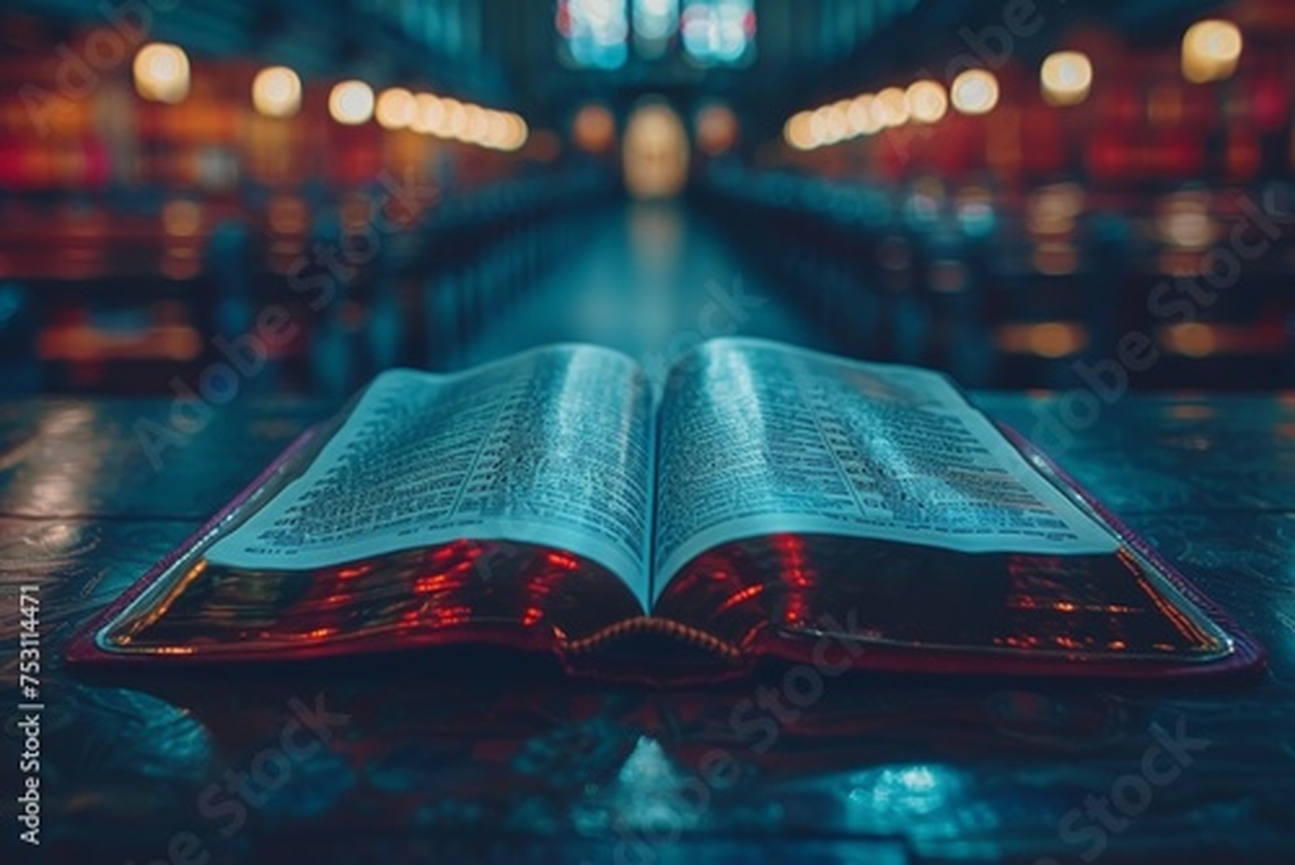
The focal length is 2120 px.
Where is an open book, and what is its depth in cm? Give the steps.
Position in the image: (672, 527)
Endpoints: (133, 589), (1252, 651)
Size in pixels = √((1252 - 133)² + (651 - 589)²) = 1121 px
Physical size ≈ 28.5 cm
Depth = focal length · physical size / size in pixels = 2120 · 28.5 / 1121 = 53.9 cm
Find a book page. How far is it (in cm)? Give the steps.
Position in the image: (840, 459)
Endpoints: (659, 433), (1114, 542)
Size in pixels = √((1114 - 659)² + (542 - 433)²) = 468 px
Physical size ≈ 13.2 cm
Depth = focal length · physical size / size in pixels = 2120 · 13.2 / 468 = 59.8 cm
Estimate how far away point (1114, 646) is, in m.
0.52
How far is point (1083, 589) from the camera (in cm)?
53.0
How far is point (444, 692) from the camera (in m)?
0.51
